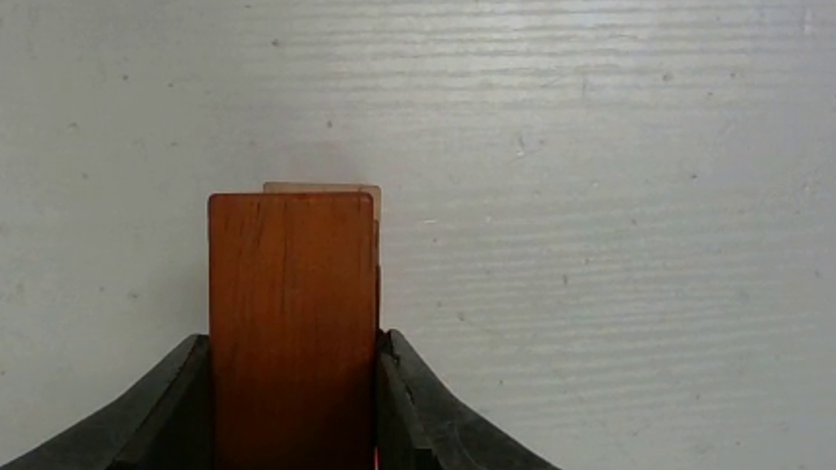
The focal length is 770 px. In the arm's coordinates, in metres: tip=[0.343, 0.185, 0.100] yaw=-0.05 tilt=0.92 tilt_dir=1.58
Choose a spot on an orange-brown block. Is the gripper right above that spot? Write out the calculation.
Orange-brown block: pixel (295, 256)
Where the gripper would land: (296, 351)
Error right in the image ≈ 0.002 m
Error up in the image ≈ 0.018 m
Image right, in the arm's axes = (cos(yaw), sin(yaw)) = (cos(-0.05), sin(-0.05)) = (0.999, -0.050)
Image up, in the arm's axes = (-sin(yaw), cos(yaw)) = (0.050, 0.999)
Move = error right · image right + error up · image up = 0.002 · (0.999, -0.050) + 0.018 · (0.050, 0.999) = (0.003, 0.018) m
Target = tip + move = (0.343, 0.185) + (0.003, 0.018) = (0.346, 0.203) m
Distance to move = √(0.003² + 0.018²) = 0.018 m
Lined up (within 0.02 m)? 0.018 < 0.02, so yes
